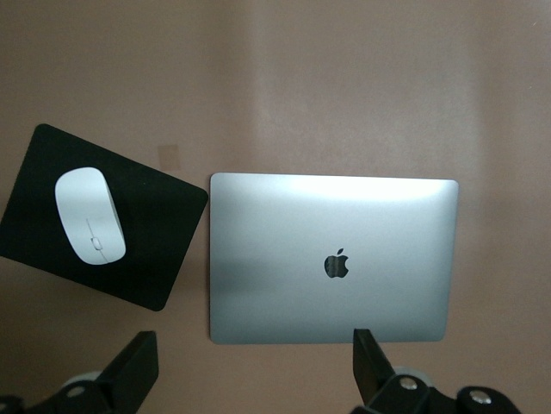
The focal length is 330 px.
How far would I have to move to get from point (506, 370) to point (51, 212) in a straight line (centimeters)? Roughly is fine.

Looks like 62cm.

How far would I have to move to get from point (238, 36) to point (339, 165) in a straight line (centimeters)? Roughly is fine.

Looks like 19cm.

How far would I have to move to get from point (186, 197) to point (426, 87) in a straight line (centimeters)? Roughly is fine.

Looks like 32cm.

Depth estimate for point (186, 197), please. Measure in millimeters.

Close to 394mm.

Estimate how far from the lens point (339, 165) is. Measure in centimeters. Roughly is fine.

Close to 40cm.

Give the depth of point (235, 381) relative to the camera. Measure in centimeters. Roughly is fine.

Depth: 43cm.

